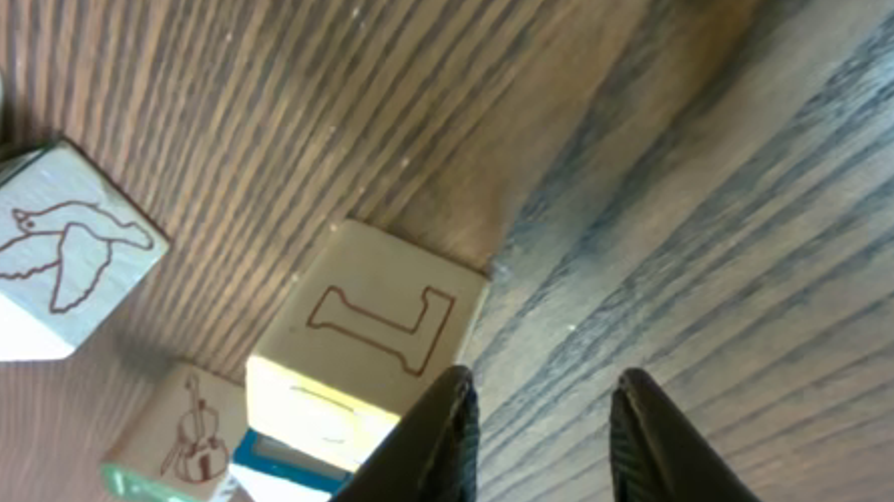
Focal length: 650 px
gripper line-up move for the bird block at 35,247 ... 0.095 m left, then 0.007 m up
the cello block at 187,448 depth along approach from fingertips ... 0.054 m
Gripper-view vertical move to the cello block at 187,448 ... down
lateral correction for the cello block at 187,448 ... left
the bird block at 35,247 forward offset from fingertips along the gripper's axis ... 0.031 m
